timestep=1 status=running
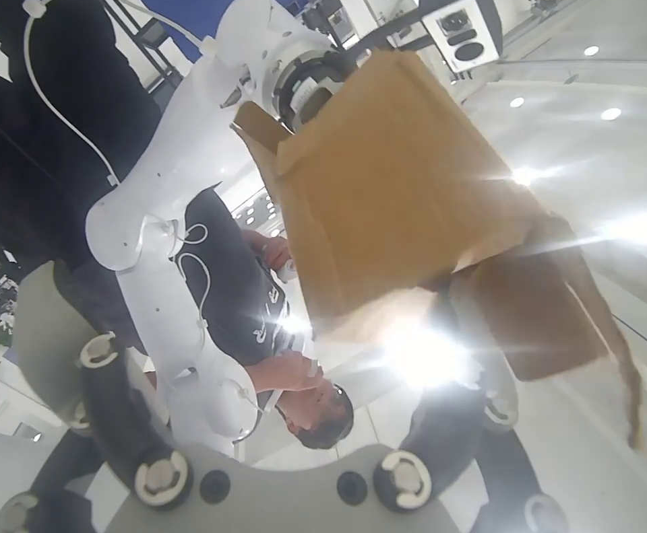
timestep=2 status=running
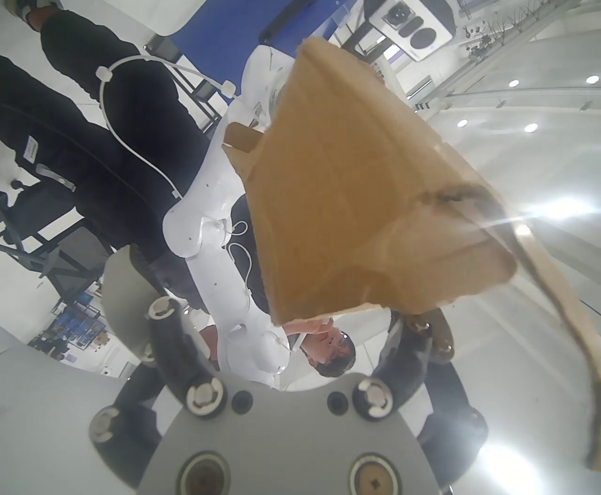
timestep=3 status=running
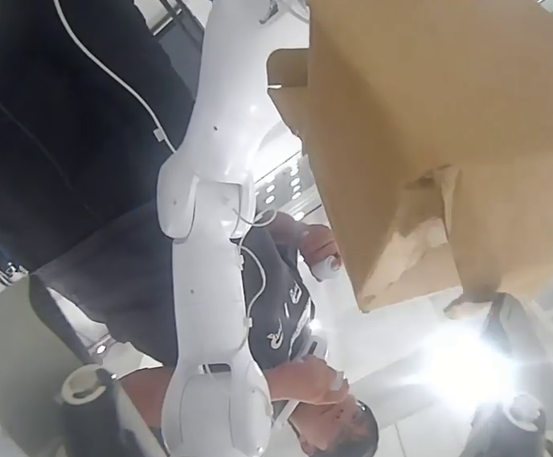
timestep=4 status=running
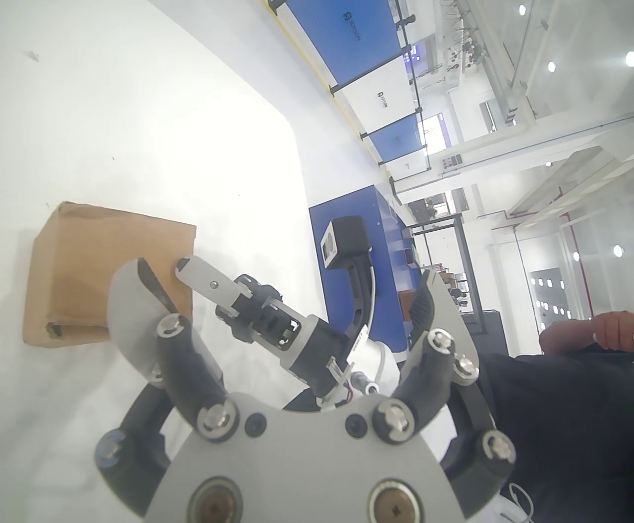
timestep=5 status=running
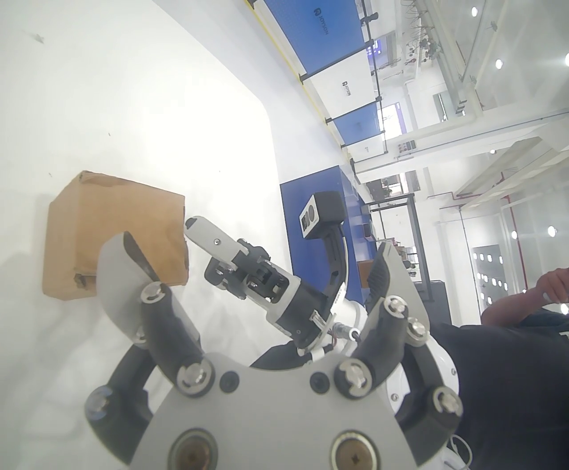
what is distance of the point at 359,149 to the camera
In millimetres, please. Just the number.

5564

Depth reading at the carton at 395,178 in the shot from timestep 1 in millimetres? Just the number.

111

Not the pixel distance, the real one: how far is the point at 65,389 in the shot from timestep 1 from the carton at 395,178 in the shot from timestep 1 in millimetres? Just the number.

110

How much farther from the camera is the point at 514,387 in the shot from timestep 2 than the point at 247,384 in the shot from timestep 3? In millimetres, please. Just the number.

2995

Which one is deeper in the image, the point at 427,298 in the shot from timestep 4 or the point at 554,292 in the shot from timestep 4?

point at 554,292 in the shot from timestep 4

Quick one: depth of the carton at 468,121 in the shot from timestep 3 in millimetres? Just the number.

92

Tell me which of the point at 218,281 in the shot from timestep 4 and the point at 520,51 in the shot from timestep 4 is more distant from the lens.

point at 520,51 in the shot from timestep 4

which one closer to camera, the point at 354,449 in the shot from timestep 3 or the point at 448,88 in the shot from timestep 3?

point at 448,88 in the shot from timestep 3

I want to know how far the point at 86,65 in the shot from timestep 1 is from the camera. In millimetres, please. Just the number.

549

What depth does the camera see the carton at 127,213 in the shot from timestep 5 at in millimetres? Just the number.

152

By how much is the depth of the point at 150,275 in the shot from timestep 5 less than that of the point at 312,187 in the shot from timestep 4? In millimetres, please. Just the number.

2220

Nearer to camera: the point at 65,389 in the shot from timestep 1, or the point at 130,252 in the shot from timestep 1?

point at 65,389 in the shot from timestep 1

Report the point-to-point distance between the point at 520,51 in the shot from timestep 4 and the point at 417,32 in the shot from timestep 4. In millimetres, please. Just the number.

2032

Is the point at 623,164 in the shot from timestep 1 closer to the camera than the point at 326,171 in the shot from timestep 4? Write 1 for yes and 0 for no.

0

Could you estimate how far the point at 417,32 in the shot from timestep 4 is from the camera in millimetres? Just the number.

4481

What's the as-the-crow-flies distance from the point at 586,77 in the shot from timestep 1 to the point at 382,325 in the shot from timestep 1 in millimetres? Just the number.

6626

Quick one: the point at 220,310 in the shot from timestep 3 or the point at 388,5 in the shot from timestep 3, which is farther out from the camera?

point at 220,310 in the shot from timestep 3

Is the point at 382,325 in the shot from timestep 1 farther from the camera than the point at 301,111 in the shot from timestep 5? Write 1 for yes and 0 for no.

0

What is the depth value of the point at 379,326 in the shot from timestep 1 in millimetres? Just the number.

116

